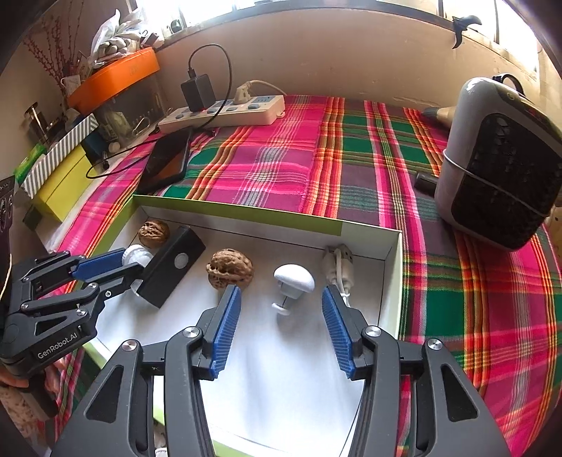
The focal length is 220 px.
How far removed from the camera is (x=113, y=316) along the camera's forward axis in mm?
145

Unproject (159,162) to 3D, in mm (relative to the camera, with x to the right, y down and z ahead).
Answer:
(-174, -107, 268)

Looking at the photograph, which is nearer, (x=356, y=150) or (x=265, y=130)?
(x=356, y=150)

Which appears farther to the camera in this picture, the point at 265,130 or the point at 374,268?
the point at 265,130

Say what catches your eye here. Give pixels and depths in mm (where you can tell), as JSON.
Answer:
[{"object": "white mushroom-shaped knob", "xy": [293, 280], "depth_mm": 122}, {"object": "orange box", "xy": [114, 77]}, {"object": "plaid tablecloth", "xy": [281, 158], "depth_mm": 232}, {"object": "bundled white USB cable", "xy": [338, 266]}]

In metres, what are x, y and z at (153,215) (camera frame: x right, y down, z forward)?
(-0.135, -0.022, 0.203)

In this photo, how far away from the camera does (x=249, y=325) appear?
0.13 meters

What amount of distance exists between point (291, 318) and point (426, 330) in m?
0.09

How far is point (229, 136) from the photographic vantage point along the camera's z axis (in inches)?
11.38

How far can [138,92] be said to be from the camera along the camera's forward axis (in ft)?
1.19

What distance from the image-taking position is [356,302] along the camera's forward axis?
0.13m

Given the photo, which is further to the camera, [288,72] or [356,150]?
[288,72]

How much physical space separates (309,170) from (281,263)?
4.34 inches

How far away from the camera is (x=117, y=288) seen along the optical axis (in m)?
0.12

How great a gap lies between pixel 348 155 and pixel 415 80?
0.941 feet

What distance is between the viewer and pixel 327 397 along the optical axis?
0.10m

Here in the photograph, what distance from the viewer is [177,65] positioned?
0.37 m

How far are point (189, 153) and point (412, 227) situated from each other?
296mm
